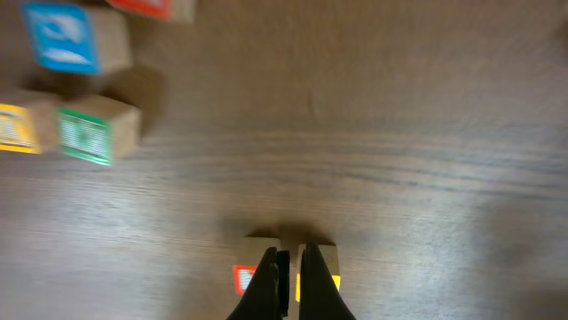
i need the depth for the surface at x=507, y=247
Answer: The surface at x=507, y=247 sits about 20.7 cm away.
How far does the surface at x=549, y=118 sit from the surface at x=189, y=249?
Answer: The distance is about 26.2 cm.
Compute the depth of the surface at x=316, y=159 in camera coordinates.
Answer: I'd say 19.0 cm.
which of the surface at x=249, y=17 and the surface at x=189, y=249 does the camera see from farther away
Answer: It's the surface at x=189, y=249.
